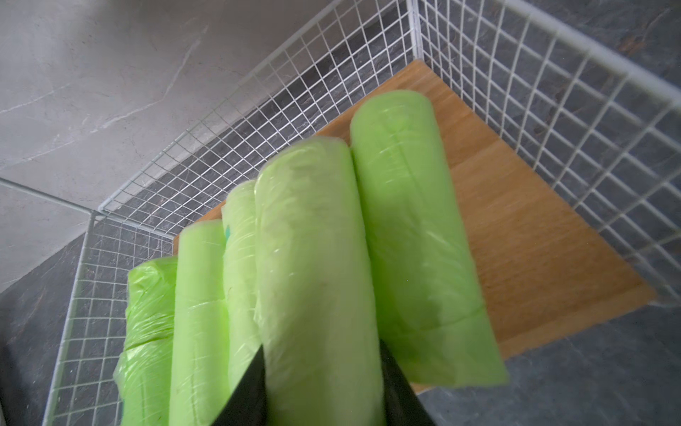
How much is the distance from the light green plastic roll at (317, 258) to the surface at (498, 230) in cm?
roughly 11.0 cm
between the surface at (338, 398) and the surface at (174, 356) which is further from camera
the surface at (174, 356)
Which sits in front relative to the camera, the surface at (167, 131) or the light green plastic roll at (317, 258)?
the light green plastic roll at (317, 258)
